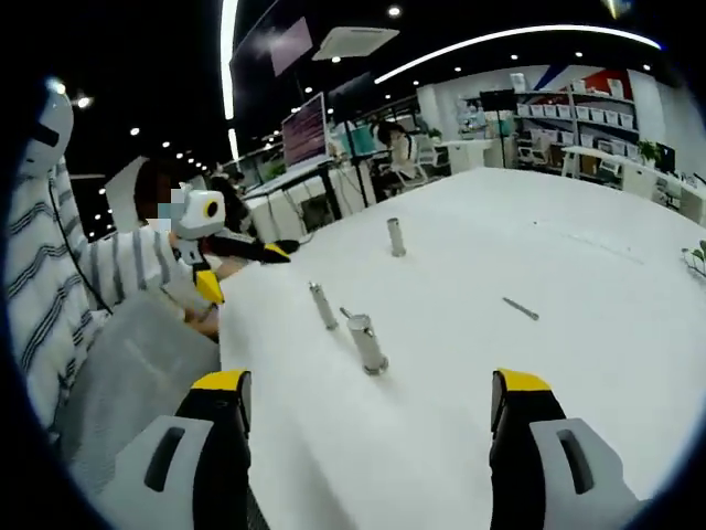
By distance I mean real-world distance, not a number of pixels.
straight-line distance point column 512, row 244 to point column 383, row 412	33.2 centimeters.
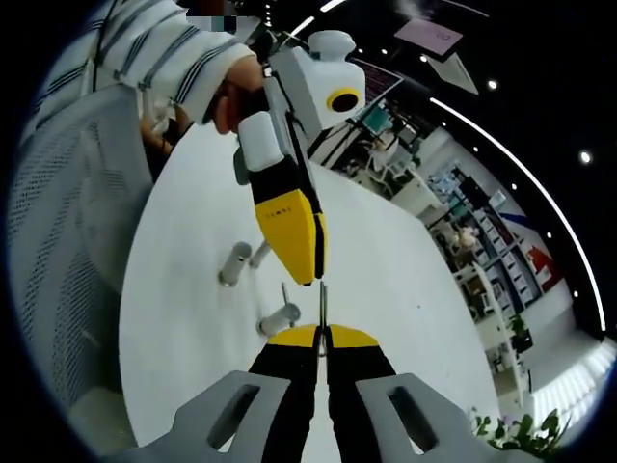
straight-line distance point column 338, row 205 to point column 230, row 144	31.4 centimeters.
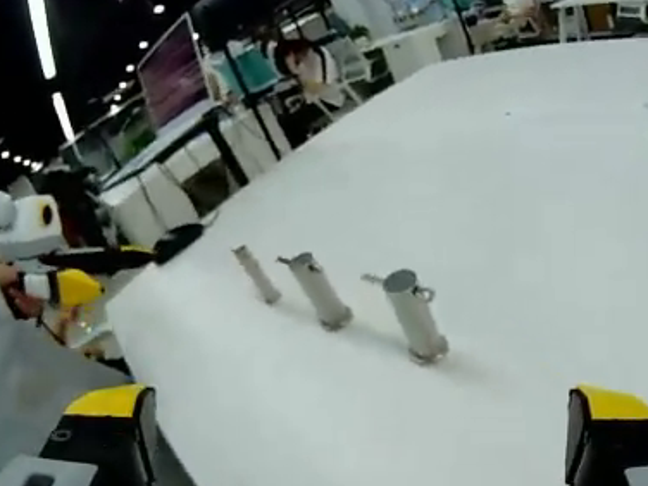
straight-line distance point column 195, row 300 to point column 250, row 87	183.8 centimeters.
